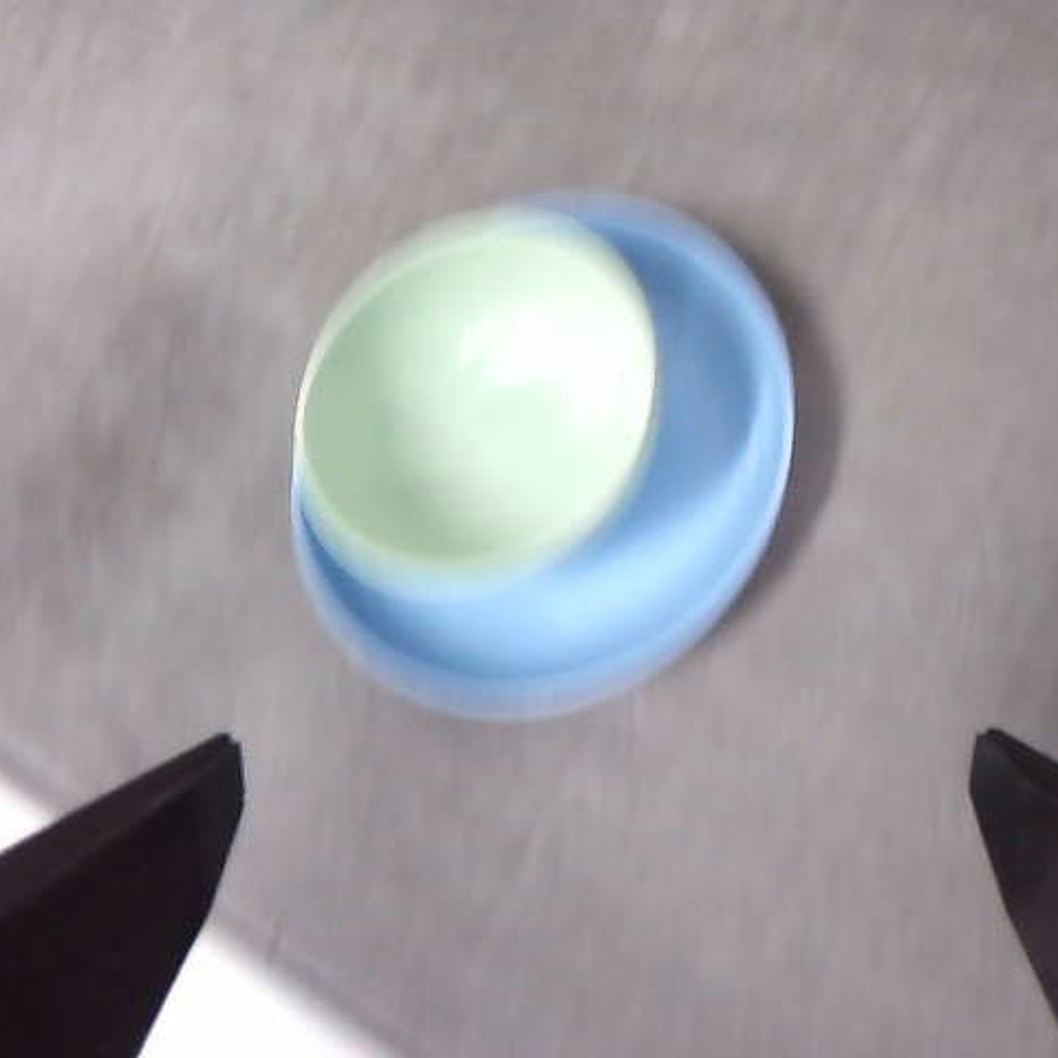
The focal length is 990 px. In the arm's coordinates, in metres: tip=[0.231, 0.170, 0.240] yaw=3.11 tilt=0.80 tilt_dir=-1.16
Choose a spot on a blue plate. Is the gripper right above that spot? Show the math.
Blue plate: at (552, 640)
Going straight down, the gripper lands at: (878, 836)
Gap right in the image ≈ -0.106 m
Gap up in the image ≈ 0.066 m
Image right, in the arm's axes = (cos(yaw), sin(yaw)) = (cos(3.11), sin(3.11)) = (-1.000, 0.032)
Image up, in the arm's axes = (-sin(yaw), cos(yaw)) = (-0.032, -1.000)
Move = gap right × image right + gap up × image up = -0.106 × (-1.000, 0.032) + 0.066 × (-0.032, -1.000) = (0.104, -0.069) m
New position = tip + move = (0.231, 0.170) + (0.104, -0.069) = (0.335, 0.101) m
Length of the move = √(0.104² + (-0.069)²) = 0.125 m
Lined up (within 0.02 m)? 0.125 ≥ 0.02, so no
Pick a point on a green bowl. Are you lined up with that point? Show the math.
Green bowl: at (479, 395)
Going straight down, the gripper lands at: (878, 836)
Gap right in the image ≈ -0.132 m
Gap up in the image ≈ 0.161 m
Image right, in the arm's axes = (cos(yaw), sin(yaw)) = (cos(3.11), sin(3.11)) = (-1.000, 0.032)
Image up, in the arm's axes = (-sin(yaw), cos(yaw)) = (-0.032, -1.000)
Move = gap right × image right + gap up × image up = -0.132 × (-1.000, 0.032) + 0.161 × (-0.032, -1.000) = (0.127, -0.165) m
New position = tip + move = (0.231, 0.170) + (0.127, -0.165) = (0.358, 0.005) m
Length of the move = √(0.127² + (-0.165)²) = 0.208 m
Lined up (within 0.02 m)? 0.208 ≥ 0.02, so no
